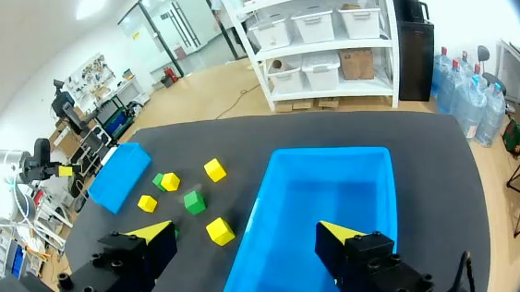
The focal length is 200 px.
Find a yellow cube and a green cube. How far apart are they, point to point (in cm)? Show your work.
Yellow cube: pixel (218, 232), depth: about 28.2 cm
Green cube: pixel (195, 203), depth: about 34.5 cm
Difference across the image: about 6.1 cm
Depth difference = 34.5 - 28.2 = 6.3 cm
Distance = sqrt(difference across the image^2 + depth difference^2) = sqrt(6.1^2 + 6.3^2) = 8.8 cm
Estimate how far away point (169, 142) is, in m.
0.61
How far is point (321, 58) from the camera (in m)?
1.31
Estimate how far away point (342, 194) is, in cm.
27.2
